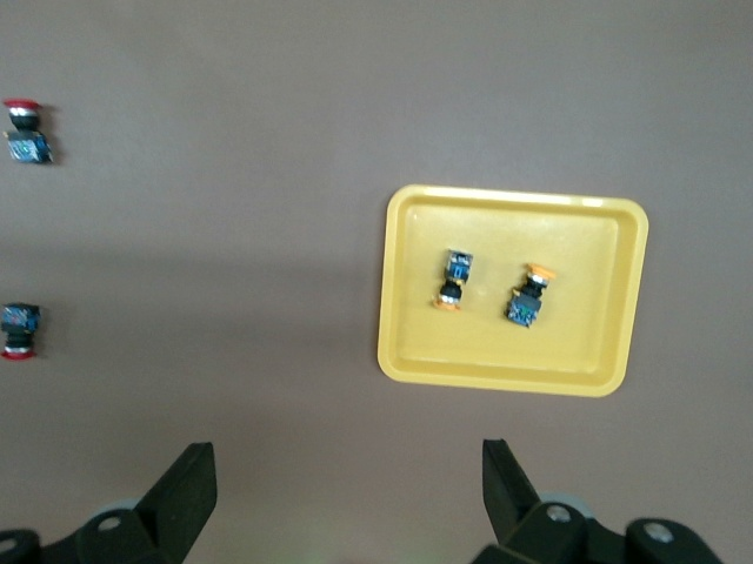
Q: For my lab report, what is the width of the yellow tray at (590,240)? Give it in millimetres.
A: approximately 335 mm
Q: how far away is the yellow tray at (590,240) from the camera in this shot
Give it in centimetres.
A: approximately 60.8 cm
